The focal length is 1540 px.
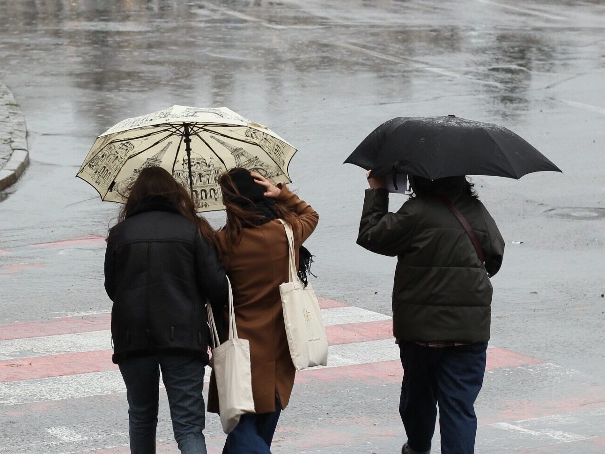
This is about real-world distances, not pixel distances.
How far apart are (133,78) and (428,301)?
1335 cm

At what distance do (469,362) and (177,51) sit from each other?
15.6m

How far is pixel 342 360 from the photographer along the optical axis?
9639mm

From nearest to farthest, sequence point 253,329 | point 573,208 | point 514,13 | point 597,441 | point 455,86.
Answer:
point 253,329, point 597,441, point 573,208, point 455,86, point 514,13

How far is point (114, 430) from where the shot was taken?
8317mm

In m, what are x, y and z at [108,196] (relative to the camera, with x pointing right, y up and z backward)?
(-0.91, 0.14, -7.18)

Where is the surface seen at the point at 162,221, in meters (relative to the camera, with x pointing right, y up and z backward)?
(-0.62, 0.02, -6.78)

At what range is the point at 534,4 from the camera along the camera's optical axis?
27.3m

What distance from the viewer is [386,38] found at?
23.7m

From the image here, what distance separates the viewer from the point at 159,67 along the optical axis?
68.7 feet

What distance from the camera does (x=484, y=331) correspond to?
7.25 m

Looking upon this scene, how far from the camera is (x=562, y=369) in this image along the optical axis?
31.1 ft

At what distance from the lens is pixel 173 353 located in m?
6.79

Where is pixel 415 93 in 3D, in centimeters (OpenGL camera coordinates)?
(142, 167, -1929)

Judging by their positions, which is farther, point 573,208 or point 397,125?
point 573,208

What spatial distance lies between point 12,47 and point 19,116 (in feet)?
17.2

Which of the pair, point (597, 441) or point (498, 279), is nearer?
point (597, 441)

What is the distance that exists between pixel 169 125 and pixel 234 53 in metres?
15.1

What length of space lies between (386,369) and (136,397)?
2825mm

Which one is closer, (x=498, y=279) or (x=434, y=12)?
(x=498, y=279)

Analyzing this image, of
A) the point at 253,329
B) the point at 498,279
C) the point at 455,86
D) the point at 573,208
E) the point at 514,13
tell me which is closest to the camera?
the point at 253,329

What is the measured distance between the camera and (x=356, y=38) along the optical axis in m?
23.7

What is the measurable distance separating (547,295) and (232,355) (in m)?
4.87
